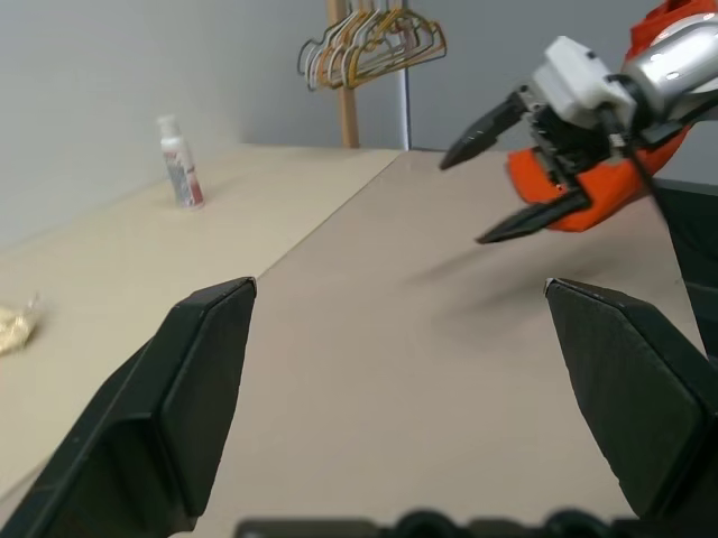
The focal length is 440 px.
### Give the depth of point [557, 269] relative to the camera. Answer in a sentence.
As far as I can tell, point [557, 269] is 15.6 inches from the camera.

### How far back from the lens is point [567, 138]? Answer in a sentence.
Point [567, 138] is at a depth of 11.7 inches.

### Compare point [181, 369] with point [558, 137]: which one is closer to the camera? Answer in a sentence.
Of point [181, 369] and point [558, 137], nearest the camera position is point [181, 369].

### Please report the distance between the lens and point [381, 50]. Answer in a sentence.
The scene depth at point [381, 50] is 29.9 inches.

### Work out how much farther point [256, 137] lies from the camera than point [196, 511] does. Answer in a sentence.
The depth of point [256, 137] exceeds that of point [196, 511] by 34.2 inches.

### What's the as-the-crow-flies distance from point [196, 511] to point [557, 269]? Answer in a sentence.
Going straight from point [196, 511] to point [557, 269] covers 15.2 inches.

